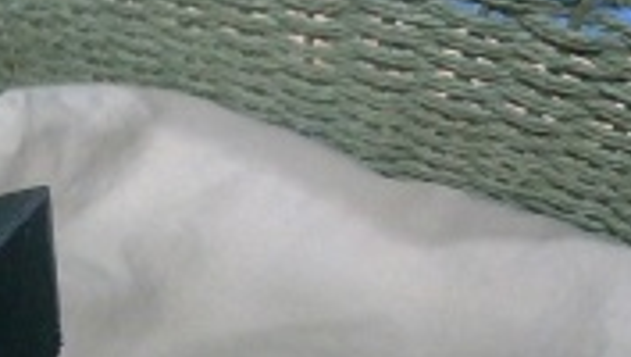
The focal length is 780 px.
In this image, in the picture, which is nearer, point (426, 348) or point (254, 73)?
point (426, 348)

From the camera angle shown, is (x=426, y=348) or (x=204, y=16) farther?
(x=204, y=16)

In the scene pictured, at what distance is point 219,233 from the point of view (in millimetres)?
280

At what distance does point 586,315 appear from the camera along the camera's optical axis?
0.754 feet

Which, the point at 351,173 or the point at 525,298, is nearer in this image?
the point at 525,298

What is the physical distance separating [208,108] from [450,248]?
0.110 metres

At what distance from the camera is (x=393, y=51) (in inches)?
10.38

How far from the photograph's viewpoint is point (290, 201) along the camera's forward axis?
28.8 cm

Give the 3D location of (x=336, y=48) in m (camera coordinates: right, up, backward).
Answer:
(0.007, 0.045, -0.272)

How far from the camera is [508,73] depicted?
252mm

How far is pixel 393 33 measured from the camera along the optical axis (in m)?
0.259

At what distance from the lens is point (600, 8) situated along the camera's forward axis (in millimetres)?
225

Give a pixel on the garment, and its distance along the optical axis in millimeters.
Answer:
(294, 344), 255 millimeters

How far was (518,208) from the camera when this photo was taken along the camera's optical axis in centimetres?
29.1

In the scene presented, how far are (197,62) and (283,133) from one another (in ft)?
0.145

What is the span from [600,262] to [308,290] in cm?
9.6

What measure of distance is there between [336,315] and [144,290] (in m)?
0.066

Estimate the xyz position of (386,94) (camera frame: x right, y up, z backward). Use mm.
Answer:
(25, 30, -278)
